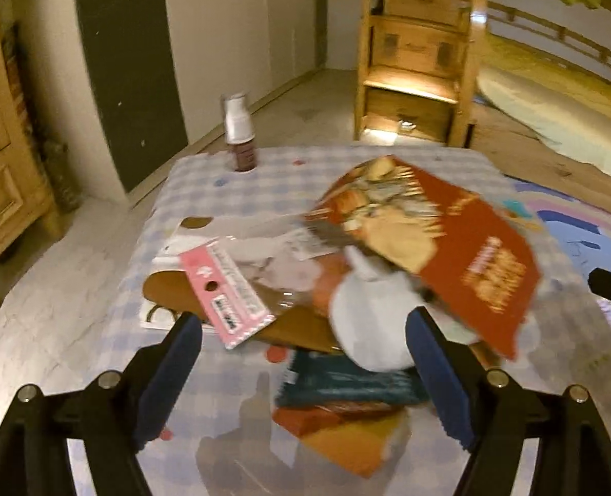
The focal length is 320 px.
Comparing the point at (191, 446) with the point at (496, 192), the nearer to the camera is the point at (191, 446).
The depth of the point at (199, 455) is 0.146 m.
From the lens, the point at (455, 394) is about 0.071 m away.
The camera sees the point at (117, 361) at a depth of 0.188 m.
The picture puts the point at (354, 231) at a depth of 0.188 m.
